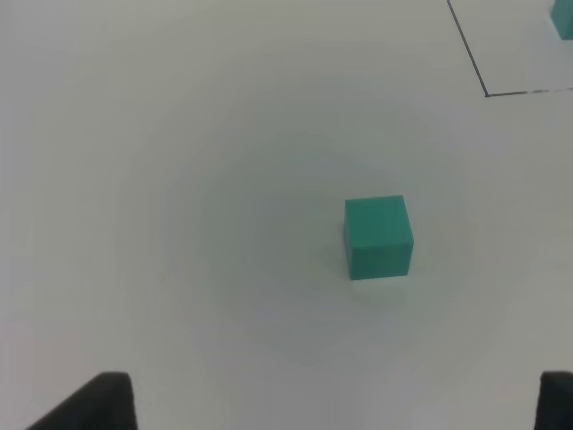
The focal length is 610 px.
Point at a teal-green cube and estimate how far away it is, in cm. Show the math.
Pixel: (378, 237)
Edge pixels: (375, 197), (382, 277)
Span in the image = sqrt((382 - 375)**2 + (277 - 197)**2) = 80 px
Actual span ~ 5.6 cm
Depth = focal length * actual span / span in the image = 610 * 5.6 / 80 = 42.7 cm
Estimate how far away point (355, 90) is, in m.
0.537
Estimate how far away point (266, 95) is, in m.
0.534
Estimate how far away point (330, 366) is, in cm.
38.7
